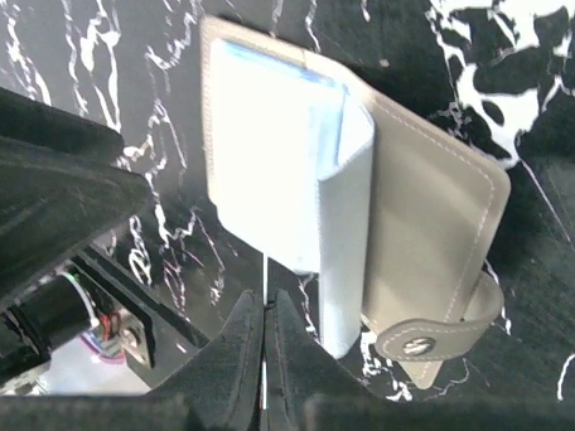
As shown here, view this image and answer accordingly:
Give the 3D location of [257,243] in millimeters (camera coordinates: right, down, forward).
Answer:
(-15, 14, 274)

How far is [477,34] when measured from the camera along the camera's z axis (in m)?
0.172

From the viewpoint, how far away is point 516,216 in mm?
191

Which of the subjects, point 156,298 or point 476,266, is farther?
point 156,298

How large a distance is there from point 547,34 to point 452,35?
2.9cm

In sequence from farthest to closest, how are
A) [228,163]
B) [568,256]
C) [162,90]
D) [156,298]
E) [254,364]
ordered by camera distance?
[156,298] → [162,90] → [228,163] → [568,256] → [254,364]

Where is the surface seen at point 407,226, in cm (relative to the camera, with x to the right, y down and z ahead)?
(4.7, 0.4, 21.4)

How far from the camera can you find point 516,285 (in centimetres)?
20.3

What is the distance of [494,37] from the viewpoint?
6.65 inches

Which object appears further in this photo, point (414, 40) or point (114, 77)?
point (114, 77)

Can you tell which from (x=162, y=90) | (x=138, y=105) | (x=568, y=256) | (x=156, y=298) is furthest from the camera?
(x=156, y=298)

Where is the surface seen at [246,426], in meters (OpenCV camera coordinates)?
(-0.005, 0.024, 0.061)

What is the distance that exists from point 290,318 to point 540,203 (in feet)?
0.356

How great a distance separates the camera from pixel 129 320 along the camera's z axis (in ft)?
1.607

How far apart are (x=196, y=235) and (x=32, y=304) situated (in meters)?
0.230

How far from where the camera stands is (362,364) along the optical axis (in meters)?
0.289

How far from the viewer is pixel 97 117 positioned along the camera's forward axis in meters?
0.367

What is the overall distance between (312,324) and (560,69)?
188 mm

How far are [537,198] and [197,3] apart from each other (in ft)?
0.552

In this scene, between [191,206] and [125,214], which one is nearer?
[125,214]

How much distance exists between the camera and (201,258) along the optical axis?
356 mm

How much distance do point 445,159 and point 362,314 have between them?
0.097 metres

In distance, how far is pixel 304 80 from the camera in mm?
217
